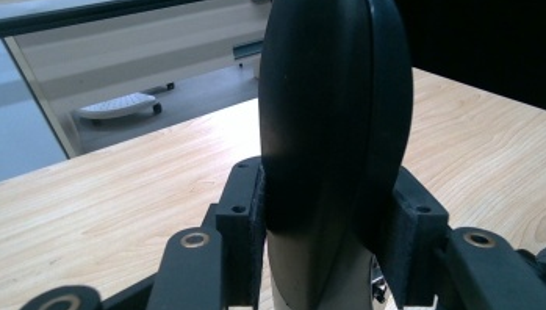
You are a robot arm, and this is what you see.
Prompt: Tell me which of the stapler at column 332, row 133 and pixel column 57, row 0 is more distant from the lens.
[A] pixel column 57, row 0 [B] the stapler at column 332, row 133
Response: A

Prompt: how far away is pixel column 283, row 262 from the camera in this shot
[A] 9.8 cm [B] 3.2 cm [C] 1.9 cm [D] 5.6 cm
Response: A

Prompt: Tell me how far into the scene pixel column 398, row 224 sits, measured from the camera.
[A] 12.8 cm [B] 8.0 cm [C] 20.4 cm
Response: B

